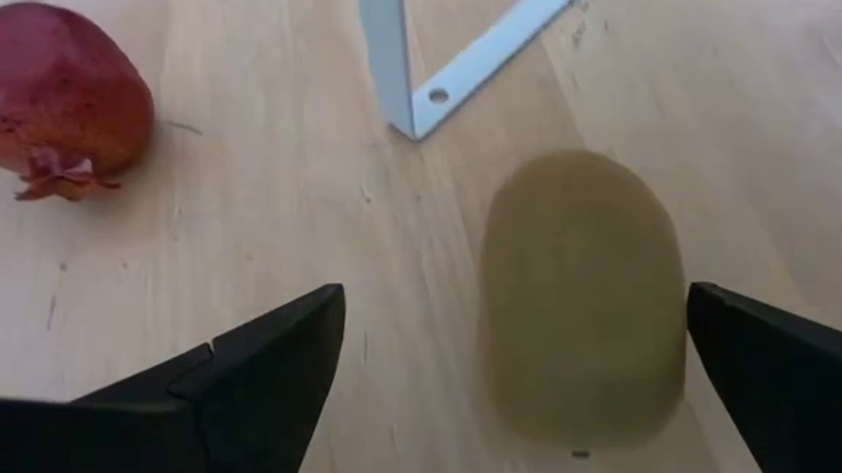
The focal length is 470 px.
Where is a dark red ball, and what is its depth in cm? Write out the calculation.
Pixel: (66, 102)
Edge pixels: (78, 13), (78, 200)
Apparent size = 200 - 13 = 187 px
Physical size: about 5.2 cm
Depth = focal length * physical size / apparent size = 470 * 5.2 / 187 = 13.1 cm
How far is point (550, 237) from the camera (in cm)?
10.8
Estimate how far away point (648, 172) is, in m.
0.158
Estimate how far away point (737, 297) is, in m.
0.094
